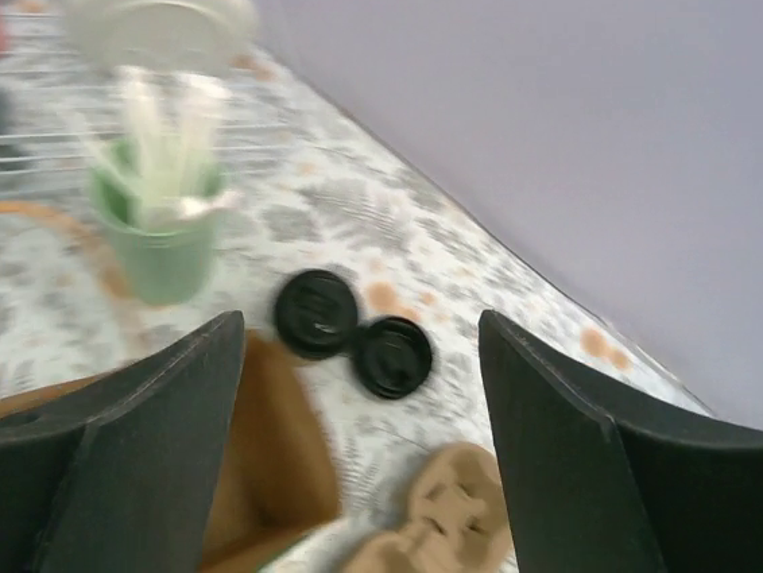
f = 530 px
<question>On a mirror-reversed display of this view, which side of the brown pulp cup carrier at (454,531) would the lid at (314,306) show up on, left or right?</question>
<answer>right</answer>
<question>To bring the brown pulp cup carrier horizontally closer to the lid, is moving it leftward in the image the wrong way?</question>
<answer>no</answer>
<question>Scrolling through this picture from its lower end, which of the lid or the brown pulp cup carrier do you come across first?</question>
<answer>the brown pulp cup carrier</answer>
